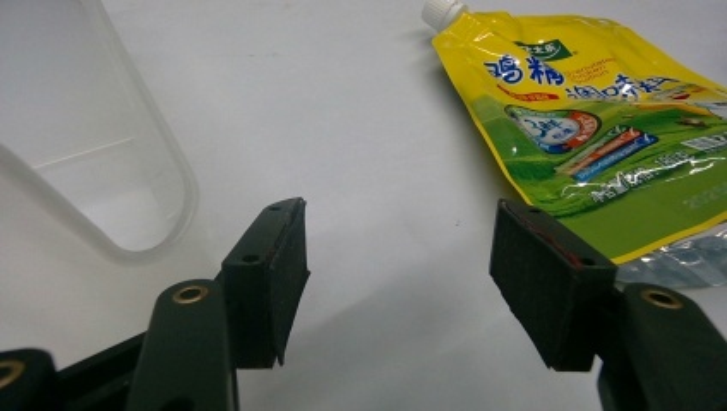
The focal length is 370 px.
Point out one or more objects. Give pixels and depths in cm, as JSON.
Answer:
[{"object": "yellow spout pouch", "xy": [583, 129], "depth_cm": 15.9}]

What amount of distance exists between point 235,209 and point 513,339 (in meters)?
0.109

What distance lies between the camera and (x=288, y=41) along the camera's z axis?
0.233 m

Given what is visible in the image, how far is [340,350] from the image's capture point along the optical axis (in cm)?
11.2

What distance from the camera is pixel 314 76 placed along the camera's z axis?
0.685 ft

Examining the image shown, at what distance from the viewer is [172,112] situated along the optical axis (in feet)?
0.603

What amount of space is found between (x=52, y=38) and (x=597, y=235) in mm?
304

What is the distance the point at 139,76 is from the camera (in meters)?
0.204

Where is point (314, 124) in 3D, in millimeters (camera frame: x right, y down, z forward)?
(-24, -40, 181)

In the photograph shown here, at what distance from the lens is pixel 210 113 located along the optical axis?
0.184 metres

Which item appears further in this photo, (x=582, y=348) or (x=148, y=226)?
(x=148, y=226)

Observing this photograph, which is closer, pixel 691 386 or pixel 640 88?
pixel 691 386

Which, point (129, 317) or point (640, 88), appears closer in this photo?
point (129, 317)

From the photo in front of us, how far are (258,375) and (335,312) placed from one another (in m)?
0.029

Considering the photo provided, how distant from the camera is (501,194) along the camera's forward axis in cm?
15.6

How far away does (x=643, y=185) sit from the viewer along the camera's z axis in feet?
0.390

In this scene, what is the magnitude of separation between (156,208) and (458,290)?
0.119m

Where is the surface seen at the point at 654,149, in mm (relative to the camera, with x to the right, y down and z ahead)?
(100, -19, 128)
